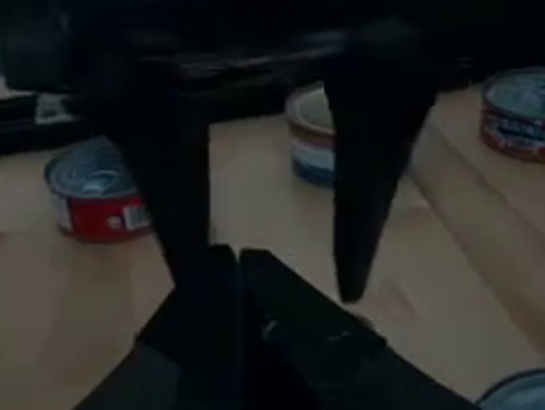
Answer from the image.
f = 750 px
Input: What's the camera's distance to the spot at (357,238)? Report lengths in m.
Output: 0.230 m
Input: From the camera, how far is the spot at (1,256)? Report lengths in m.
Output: 0.437 m
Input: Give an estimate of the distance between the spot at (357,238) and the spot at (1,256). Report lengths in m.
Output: 0.281 m
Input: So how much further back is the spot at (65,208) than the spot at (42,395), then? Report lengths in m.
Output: 0.102 m
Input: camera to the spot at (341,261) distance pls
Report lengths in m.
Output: 0.235 m
